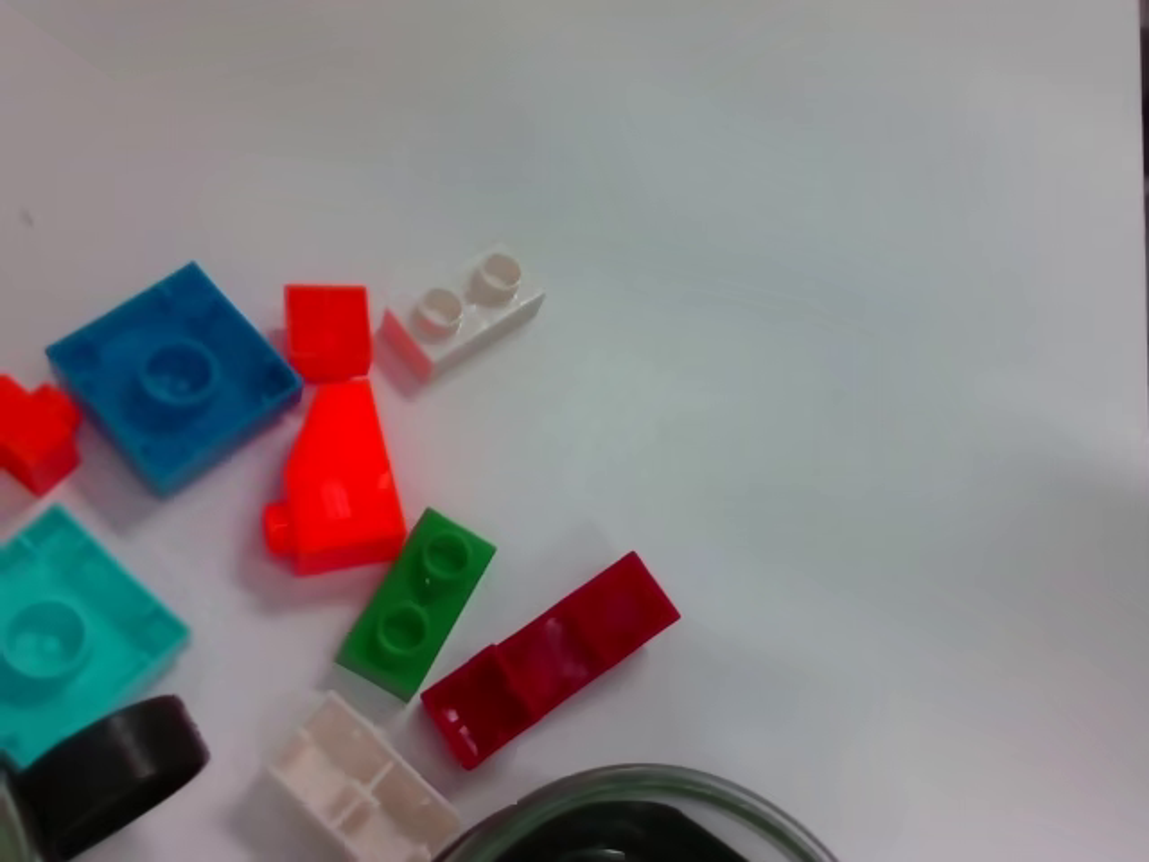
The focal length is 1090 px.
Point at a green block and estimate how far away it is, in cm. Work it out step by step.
Pixel: (419, 602)
Edge pixels: (371, 682), (461, 526)
Apparent size = sqrt((461 - 371)^2 + (682 - 526)^2) = 180 px
Real size: about 3.1 cm
Depth = focal length * real size / apparent size = 1090 * 3.1 / 180 = 18.8 cm
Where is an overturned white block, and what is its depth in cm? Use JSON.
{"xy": [358, 780], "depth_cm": 18.1}
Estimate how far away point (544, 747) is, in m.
0.20
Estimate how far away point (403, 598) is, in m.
0.19
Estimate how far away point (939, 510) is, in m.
0.24
